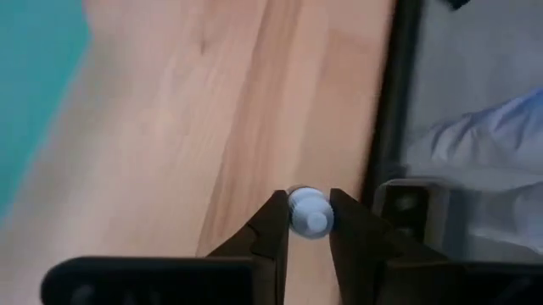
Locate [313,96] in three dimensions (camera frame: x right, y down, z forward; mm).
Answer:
(28, -42, 193)

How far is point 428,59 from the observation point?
0.755 ft

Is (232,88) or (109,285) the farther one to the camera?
(232,88)

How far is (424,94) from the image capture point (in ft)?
0.72

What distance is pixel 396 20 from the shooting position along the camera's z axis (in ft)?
0.74

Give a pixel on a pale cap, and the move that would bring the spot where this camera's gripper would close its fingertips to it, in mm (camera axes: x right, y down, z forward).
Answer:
[310, 211], offset (1, -1, -21)

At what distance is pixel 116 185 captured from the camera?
0.15 metres

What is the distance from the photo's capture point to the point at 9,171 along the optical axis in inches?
5.28

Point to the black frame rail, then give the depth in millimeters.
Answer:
[390,110], 206 millimeters

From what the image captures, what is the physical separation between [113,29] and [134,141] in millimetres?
68

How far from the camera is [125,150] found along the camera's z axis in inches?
5.97

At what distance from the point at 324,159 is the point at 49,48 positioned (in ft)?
0.56

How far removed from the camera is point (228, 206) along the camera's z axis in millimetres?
164

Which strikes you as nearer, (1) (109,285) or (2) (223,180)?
(1) (109,285)

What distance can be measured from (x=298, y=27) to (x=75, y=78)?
5.67 inches

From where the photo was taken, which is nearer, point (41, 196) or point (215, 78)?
point (41, 196)

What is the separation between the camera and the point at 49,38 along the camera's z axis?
0.15 m

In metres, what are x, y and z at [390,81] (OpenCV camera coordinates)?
(0.091, -0.057, 0.212)

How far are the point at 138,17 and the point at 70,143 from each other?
0.08 metres
